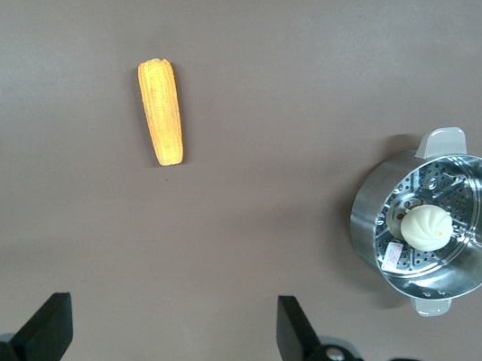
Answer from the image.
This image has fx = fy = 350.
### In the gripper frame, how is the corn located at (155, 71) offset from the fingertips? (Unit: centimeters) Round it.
Move the gripper 5 cm left, 17 cm up and 35 cm forward.

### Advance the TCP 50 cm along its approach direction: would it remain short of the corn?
No

